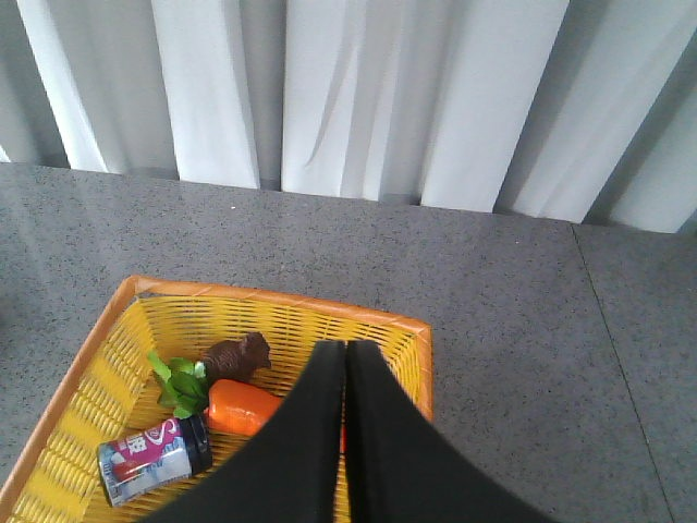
- camera depth of the point at [301, 60] (inches): 22
- Euclidean distance the point at [290, 458] to the point at [490, 406] (inches): 19
- the point at [380, 35] vs the point at [638, 292] nearer: point at [380, 35]
- range delta the point at [640, 209] minus the point at [598, 133] (inches): 4
- the point at [490, 406] depth (from camera) (inches): 21
